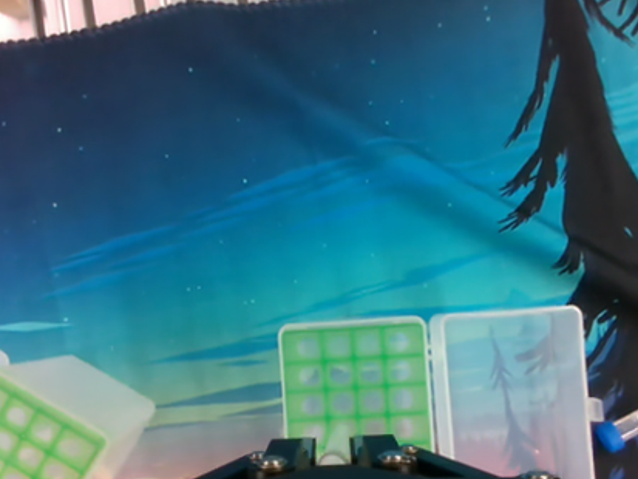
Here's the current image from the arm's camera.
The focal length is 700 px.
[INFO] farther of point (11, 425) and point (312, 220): Point (312, 220).
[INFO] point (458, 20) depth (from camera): 55.0 cm.
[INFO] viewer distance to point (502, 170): 54.1 cm.
